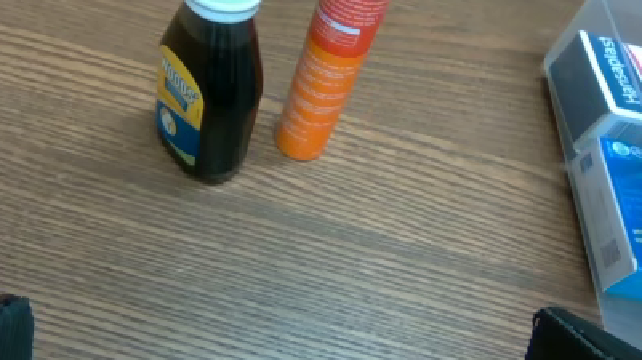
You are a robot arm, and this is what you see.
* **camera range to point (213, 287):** 22.1 cm
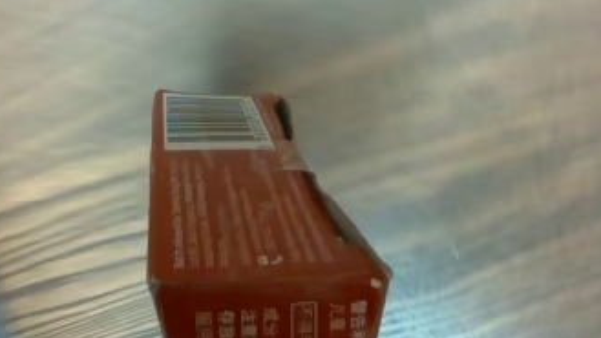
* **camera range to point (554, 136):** 20.8 cm
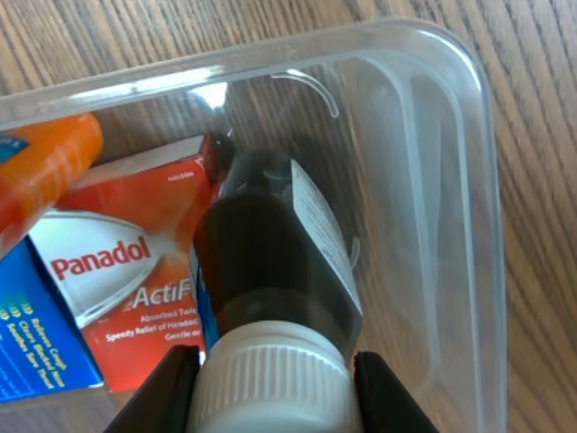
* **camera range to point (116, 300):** 18.6 cm
